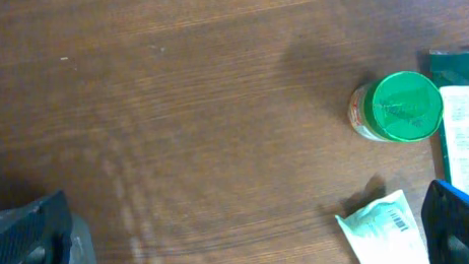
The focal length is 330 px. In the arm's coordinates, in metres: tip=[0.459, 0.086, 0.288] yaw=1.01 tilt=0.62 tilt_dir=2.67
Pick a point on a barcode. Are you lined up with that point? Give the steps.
Barcode: pixel (396, 218)
Spot straight below the gripper: (253, 161)
Offset right in the image ≈ 0.152 m
Offset up in the image ≈ -0.057 m
Image right, in the arm's axes = (cos(yaw), sin(yaw)) = (cos(1.01), sin(1.01)) = (0.532, 0.847)
Image up, in the arm's axes = (-sin(yaw), cos(yaw)) = (-0.847, 0.532)
Move = offset right × image right + offset up × image up = 0.152 × (0.532, 0.847) + (-0.057) × (-0.847, 0.532) = (0.129, 0.098) m
Target = tip + move = (0.459, 0.086) + (0.129, 0.098) = (0.588, 0.184) m
Length of the move = √(0.129² + 0.098²) = 0.162 m
Lined up (within 0.02 m)? 0.162 ≥ 0.02, so no
